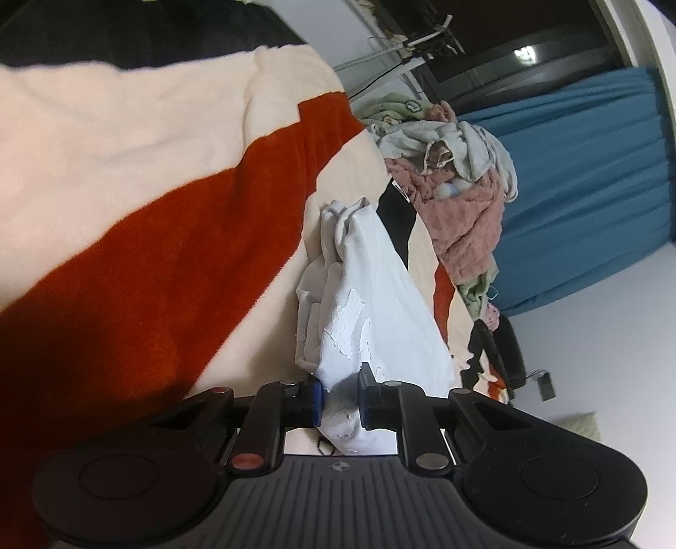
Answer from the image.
Out of the striped blanket at (148, 211) and the point at (284, 129), the one further from the camera is the point at (284, 129).
The estimated depth of the point at (513, 385) from the camera is 1561 mm.
The nearer to the camera, of the point at (478, 226) and the point at (274, 139), is the point at (274, 139).
Measured from the camera, the point at (102, 214) is 107 mm away.
The scene depth at the point at (581, 207) is 1421 mm.
The point at (483, 205) sits 1083 mm from the camera.
